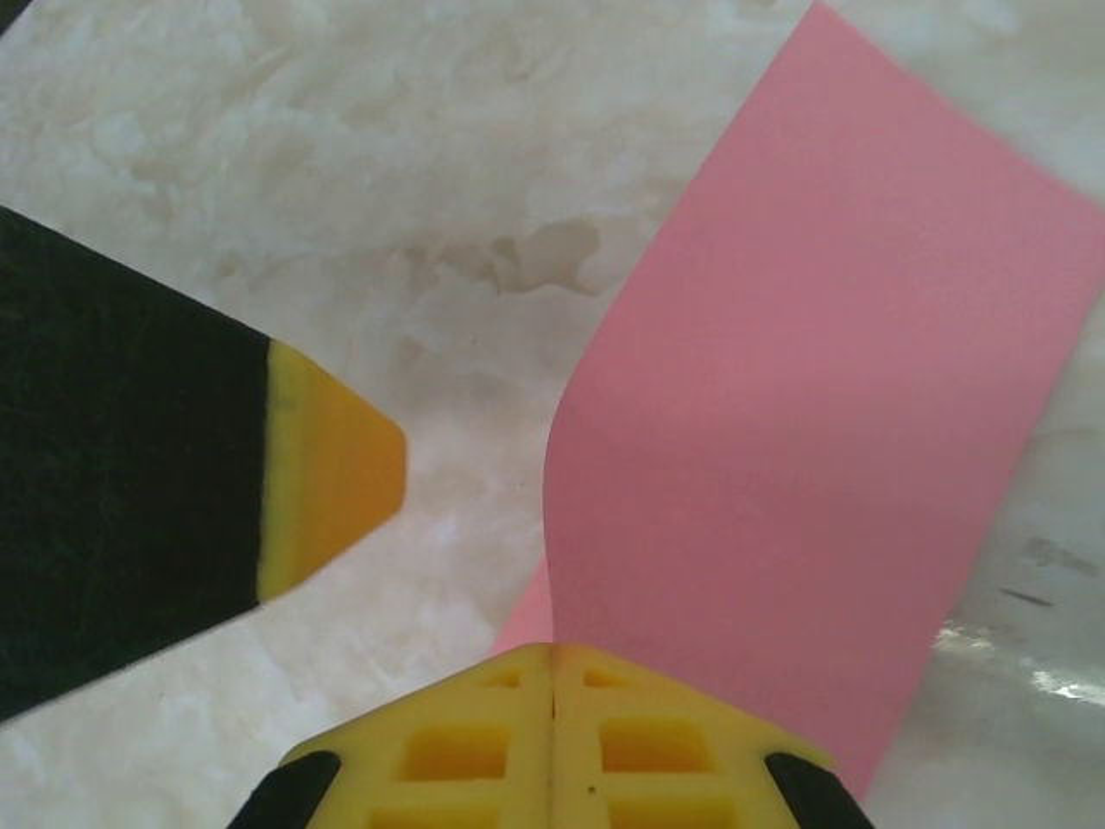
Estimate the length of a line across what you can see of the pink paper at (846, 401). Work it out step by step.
True size ≈ 11.5 cm
Opposite edges: (624, 288), (1005, 482)
Size in the image = sqrt((1005 - 624)^2 + (482 - 288)^2) = 428 px
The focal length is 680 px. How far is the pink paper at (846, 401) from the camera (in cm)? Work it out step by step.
Distance from the camera = focal length * true size / size in the image = 680 * 11.5 / 428 = 18.3 cm
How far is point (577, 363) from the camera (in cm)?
21.1
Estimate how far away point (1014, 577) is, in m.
0.156
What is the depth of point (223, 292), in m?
0.279
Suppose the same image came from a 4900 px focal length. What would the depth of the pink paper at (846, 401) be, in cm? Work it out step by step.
Distance from the camera = focal length * true size / size in the image = 4900 * 11.5 / 428 = 131.7 cm
